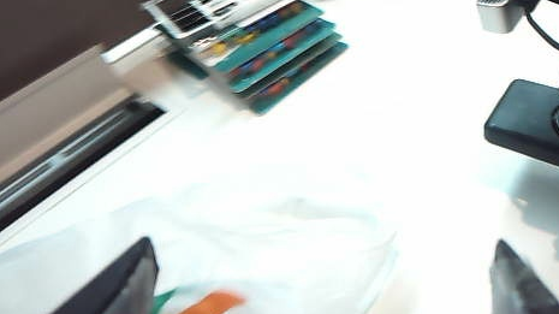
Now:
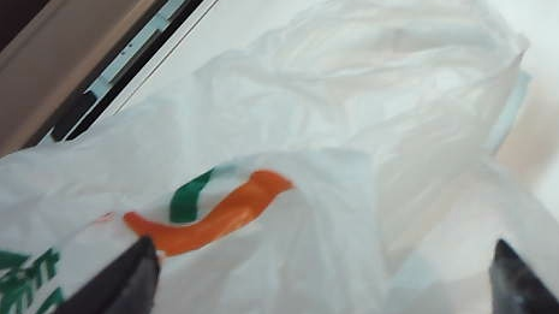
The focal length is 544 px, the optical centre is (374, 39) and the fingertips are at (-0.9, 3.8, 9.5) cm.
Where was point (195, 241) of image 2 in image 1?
out of view
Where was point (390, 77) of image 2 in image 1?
[291, 238]
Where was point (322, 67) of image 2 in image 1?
[235, 223]
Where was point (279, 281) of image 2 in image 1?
out of view
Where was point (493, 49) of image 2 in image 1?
[373, 227]
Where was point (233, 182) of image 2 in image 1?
[190, 300]
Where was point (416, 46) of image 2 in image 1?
[313, 214]
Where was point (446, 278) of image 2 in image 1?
out of view
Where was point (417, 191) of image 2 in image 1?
out of view
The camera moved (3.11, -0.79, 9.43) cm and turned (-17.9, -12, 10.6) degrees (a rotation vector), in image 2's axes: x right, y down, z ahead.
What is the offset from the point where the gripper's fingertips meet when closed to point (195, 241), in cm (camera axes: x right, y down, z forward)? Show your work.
Same point in image 1: out of view, so can't triangulate
Depth ≈ 15.7 cm
Right of the camera = (x - centre x) × depth / focal length = (195 - 374) × 15.7 / 544 = -5.2 cm
Down from the camera = (y - centre y) × depth / focal length = (241 - 39) × 15.7 / 544 = 5.8 cm
Offset = (right, down, depth) - fingertips = (-5.2, 5.8, 15.7) - (-0.9, 3.8, 9.5) = (-4.3, 2.0, 6.2) cm
Is that point where the fingertips would close? no
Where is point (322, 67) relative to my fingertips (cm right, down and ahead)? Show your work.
Same point in image 1: (235, 223)
Lens distortion: small
Corrected for the turn = (235, 223) rotated by (17.9, 12, -10.6) degrees = (374, 55)
Shift in x = 374 - 322 = 52 px
Pixels from centre = 374 - 374 = 0 px
Depth = (focal length × move right - pixels from centre × move ahead) / shift = (544 × 3.11 - 0 × 9.43) / 52 = (1691.84 - 0) / 52 = 1691.84 / 52 = 32.5 cm
Right of the camera = (x - centre x) × depth / focal length = (322 - 374) × 32.5 / 544 = -3.1 cm
Down from the camera = (y - centre y) × depth / focal length = (67 - 39) × 32.5 / 544 = 1.7 cm
Offset = (right, down, depth) - fingertips = (-3.1, 1.7, 32.5) - (-0.9, 3.8, 9.5) = (-2.2, -2.1, 23.0) cm
Is that point where the fingertips would close? no
